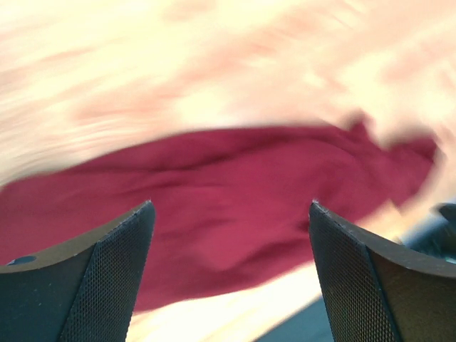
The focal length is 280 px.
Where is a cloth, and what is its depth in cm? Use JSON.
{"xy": [231, 192], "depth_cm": 32.4}
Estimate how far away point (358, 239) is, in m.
0.095
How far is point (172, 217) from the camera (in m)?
0.328
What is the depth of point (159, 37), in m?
0.336
